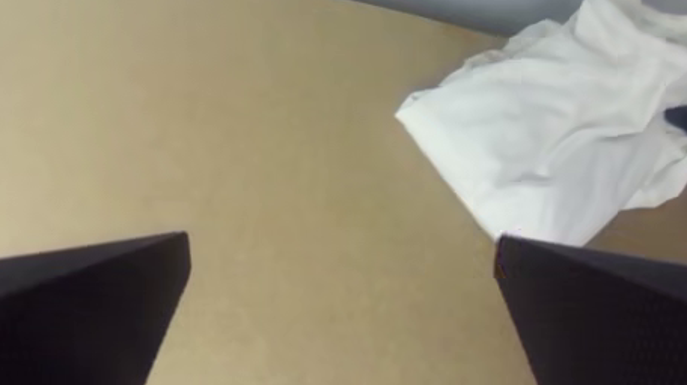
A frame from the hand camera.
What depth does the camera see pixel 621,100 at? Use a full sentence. Along the camera's viewing axis, pixel 621,100 is 41.2 cm out.
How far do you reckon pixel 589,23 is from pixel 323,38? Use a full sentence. Measured point to point, pixel 589,23 and pixel 323,38 are 25.3 cm apart.
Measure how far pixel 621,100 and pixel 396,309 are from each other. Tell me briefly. Straight-line distance, pixel 621,100 to pixel 396,309: 26.7 cm.
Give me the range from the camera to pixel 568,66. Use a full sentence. The range from the camera to pixel 568,66 is 42.2 cm.
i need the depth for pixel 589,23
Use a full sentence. Along the camera's viewing axis, pixel 589,23 is 42.4 cm out.
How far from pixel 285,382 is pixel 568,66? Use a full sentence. Measured in 3D, the distance from pixel 568,66 to pixel 285,382 is 34.8 cm.
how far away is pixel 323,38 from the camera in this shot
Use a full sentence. The camera's distance to pixel 323,38 comes out to 47.0 cm.
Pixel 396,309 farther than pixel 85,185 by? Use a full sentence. Taking pixel 85,185 as the reference, pixel 396,309 is farther away by 5.2 cm.
